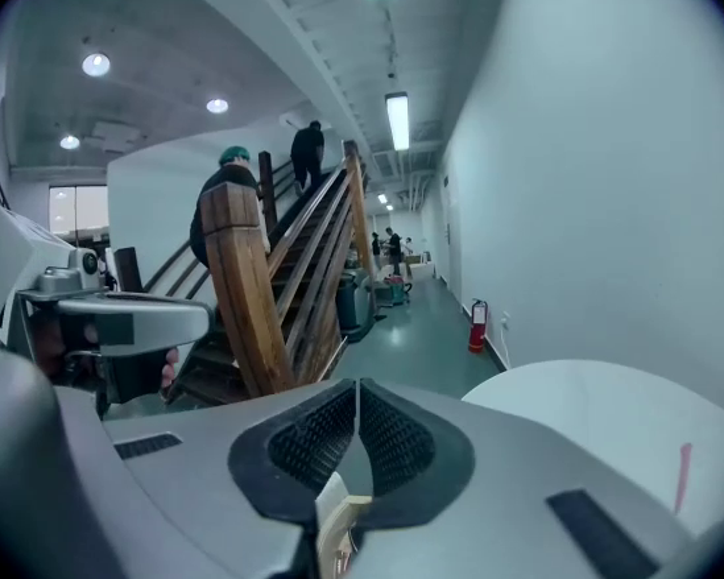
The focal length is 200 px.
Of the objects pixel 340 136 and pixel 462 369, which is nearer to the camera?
pixel 462 369

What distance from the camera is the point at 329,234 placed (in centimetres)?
171.5

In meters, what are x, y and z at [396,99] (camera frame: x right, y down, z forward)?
(0.310, -1.699, 1.364)

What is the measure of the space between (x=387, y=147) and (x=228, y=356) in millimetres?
3565

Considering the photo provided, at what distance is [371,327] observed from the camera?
2.46m

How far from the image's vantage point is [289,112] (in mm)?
2957

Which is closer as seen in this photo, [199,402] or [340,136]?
[199,402]

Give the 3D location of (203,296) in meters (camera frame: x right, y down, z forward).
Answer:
(-1.631, 0.078, 1.751)

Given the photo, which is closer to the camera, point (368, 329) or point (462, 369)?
point (462, 369)

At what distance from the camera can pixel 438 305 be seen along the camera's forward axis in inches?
115.76

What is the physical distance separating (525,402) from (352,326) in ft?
6.29

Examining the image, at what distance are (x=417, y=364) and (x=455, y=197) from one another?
2140 mm

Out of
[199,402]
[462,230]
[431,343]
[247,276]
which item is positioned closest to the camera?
[247,276]

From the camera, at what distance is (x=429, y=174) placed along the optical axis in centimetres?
368.2

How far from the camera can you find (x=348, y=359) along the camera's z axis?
186.3 centimetres

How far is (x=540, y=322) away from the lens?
0.83 metres

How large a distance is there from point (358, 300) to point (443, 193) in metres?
2.40

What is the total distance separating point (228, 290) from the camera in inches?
25.61

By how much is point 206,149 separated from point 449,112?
2.94m

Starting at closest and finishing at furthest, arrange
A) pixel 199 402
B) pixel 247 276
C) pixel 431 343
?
pixel 247 276 → pixel 199 402 → pixel 431 343

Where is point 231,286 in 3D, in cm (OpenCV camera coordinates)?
(-46.7, -0.7, 64.3)

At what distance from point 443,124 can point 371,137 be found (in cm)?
110.4

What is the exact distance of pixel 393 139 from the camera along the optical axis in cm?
214.7
